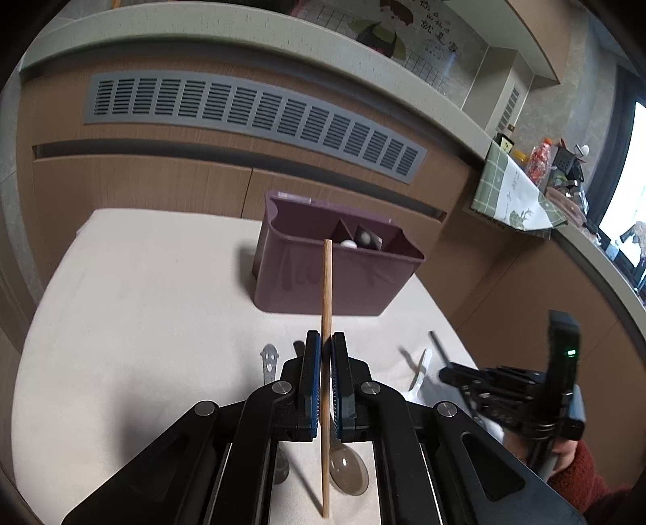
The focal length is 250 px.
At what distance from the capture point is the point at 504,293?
0.72m

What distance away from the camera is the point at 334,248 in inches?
9.08

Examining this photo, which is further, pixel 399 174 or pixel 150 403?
pixel 399 174

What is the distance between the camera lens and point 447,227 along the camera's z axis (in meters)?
0.56

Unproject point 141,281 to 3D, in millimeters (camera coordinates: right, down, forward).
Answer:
(-208, 9, 229)

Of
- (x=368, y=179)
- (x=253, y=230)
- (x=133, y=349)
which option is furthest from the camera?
(x=368, y=179)

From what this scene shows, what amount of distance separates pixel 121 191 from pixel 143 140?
3.61 inches

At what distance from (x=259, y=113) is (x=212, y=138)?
0.252 feet

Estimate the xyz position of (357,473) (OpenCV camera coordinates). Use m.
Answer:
(0.028, 0.169, 0.159)

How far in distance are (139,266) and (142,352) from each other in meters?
0.12

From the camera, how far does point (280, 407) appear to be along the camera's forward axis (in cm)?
7.3

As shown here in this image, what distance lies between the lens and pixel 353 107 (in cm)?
32.2

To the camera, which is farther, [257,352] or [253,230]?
[253,230]

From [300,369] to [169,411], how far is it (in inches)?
5.87

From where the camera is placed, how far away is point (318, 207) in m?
0.28

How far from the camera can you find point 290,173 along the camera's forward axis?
0.38m

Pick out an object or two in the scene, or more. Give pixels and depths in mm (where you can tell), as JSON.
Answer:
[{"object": "purple utensil caddy", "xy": [363, 283], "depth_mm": 279}, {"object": "thin wooden chopstick", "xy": [327, 291]}]

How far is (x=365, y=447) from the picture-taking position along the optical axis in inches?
7.33
